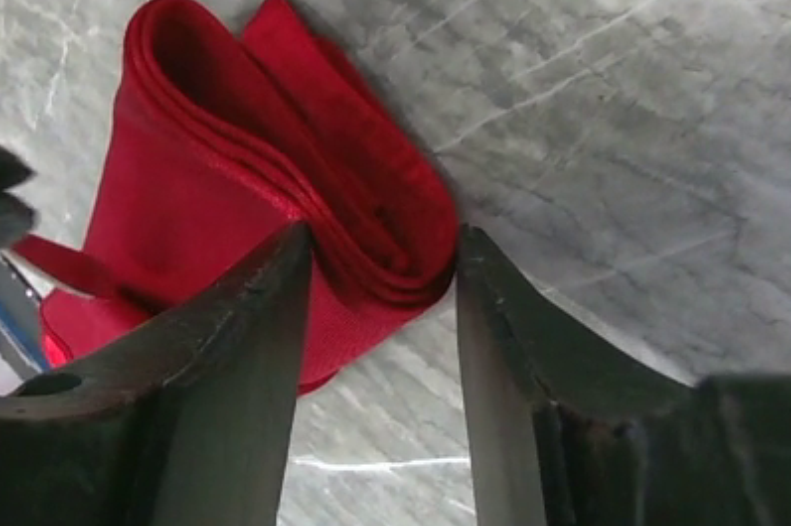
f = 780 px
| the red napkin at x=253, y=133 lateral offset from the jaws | 1 inch left |
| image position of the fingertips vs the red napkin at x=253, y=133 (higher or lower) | lower |
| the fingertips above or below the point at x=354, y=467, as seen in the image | above |
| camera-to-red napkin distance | 6 inches |
